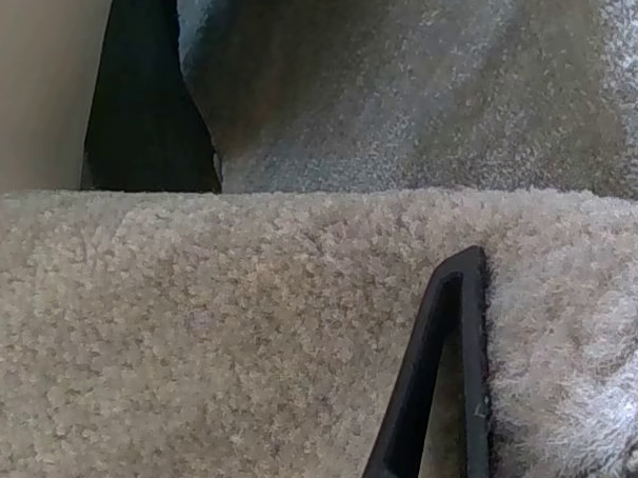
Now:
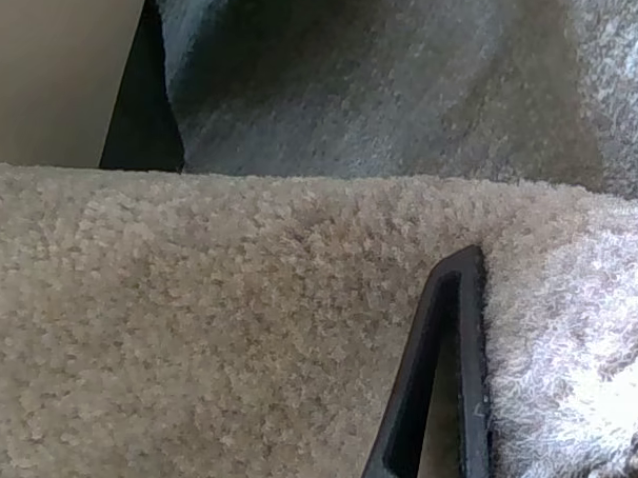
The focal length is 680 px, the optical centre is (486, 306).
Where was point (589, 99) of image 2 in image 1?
[613, 67]
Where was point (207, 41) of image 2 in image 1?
[222, 16]
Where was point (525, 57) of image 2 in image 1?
[545, 22]
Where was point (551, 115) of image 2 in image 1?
[571, 86]
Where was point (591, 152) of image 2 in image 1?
[614, 127]
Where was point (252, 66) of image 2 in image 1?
[264, 41]
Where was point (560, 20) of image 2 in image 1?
out of view
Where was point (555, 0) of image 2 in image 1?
out of view
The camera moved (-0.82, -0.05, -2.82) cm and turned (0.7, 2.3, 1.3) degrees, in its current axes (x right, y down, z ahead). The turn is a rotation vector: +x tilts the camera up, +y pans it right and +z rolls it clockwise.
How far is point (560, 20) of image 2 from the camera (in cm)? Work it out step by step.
In image 1: out of view, so can't triangulate
Estimated depth ≈ 30.3 cm
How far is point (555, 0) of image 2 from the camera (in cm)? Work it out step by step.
In image 1: out of view, so can't triangulate
Estimated depth ≈ 30.3 cm
